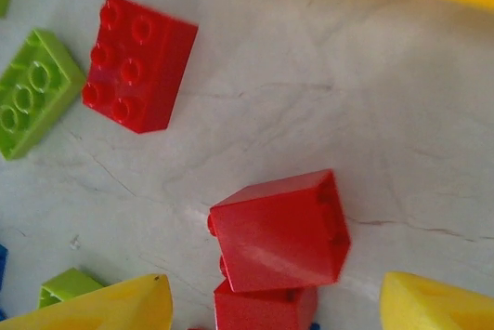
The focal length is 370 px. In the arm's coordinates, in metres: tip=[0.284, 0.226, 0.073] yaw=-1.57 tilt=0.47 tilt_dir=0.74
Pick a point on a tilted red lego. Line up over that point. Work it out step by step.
Tilted red lego: pixel (278, 230)
Spot straight below the gripper: (300, 255)
Error right in the image ≈ -0.007 m
Error up in the image ≈ 0.008 m
Image right, in the arm's axes = (cos(yaw), sin(yaw)) = (cos(-1.57), sin(-1.57)) = (0.001, -1.000)
Image up, in the arm's axes = (-sin(yaw), cos(yaw)) = (1.000, 0.001)
Move = error right * image right + error up * image up = -0.007 * (0.001, -1.000) + 0.008 * (1.000, 0.001) = (0.008, 0.007) m
Goal = tip + move = (0.284, 0.226) + (0.008, 0.007) = (0.292, 0.233) m
Distance to move = sqrt(0.008^2 + 0.007^2) = 0.011 m
Lined up to begin with (within 0.02 m)? 0.011 < 0.02, so yes
